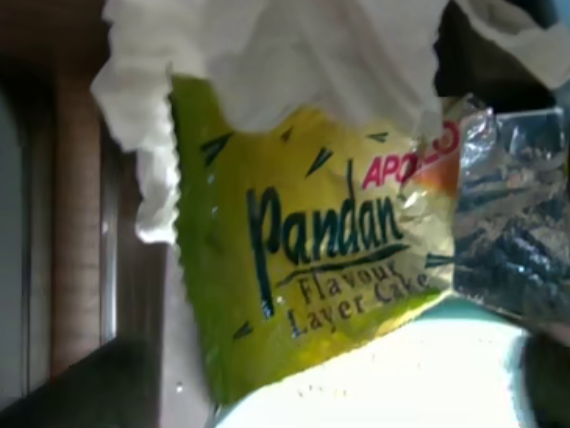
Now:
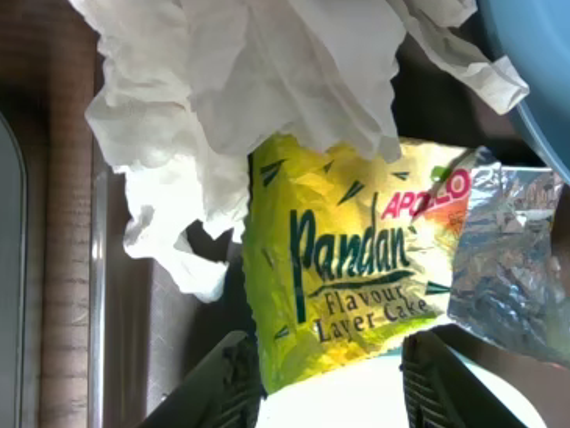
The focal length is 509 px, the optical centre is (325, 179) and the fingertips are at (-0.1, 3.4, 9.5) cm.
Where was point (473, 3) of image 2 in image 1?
out of view
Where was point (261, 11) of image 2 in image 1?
out of view
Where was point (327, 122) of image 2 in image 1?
[360, 93]
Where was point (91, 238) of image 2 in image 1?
[101, 221]
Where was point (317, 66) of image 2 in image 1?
[350, 28]
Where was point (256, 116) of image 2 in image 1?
[279, 85]
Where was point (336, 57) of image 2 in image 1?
[374, 18]
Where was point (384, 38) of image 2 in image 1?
out of view
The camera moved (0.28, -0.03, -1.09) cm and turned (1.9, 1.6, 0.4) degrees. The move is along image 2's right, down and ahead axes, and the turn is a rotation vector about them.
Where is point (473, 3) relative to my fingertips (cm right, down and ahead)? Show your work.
In image 1: out of view, so can't triangulate
Depth by eye: about 10.6 cm
Right of the camera = (x - centre x) * depth / focal length = (473 - 325) * 10.6 / 509 = 3.1 cm
Down from the camera = (y - centre y) * depth / focal length = (3 - 179) * 10.6 / 509 = -3.7 cm
Offset = (right, down, depth) - fingertips = (3.1, -3.7, 10.6) - (-0.1, 3.4, 9.5) = (3.2, -7.1, 1.1) cm
Would the fingertips close on that exact spot? no
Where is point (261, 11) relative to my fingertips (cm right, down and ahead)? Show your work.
In image 1: out of view, so can't triangulate
Depth by eye: about 8.8 cm
Right of the camera = (x - centre x) * depth / focal length = (261 - 325) * 8.8 / 509 = -1.1 cm
Down from the camera = (y - centre y) * depth / focal length = (11 - 179) * 8.8 / 509 = -2.9 cm
Offset = (right, down, depth) - fingertips = (-1.1, -2.9, 8.8) - (-0.1, 3.4, 9.5) = (-1.0, -6.3, -0.7) cm
Would the fingertips close on that exact spot? no
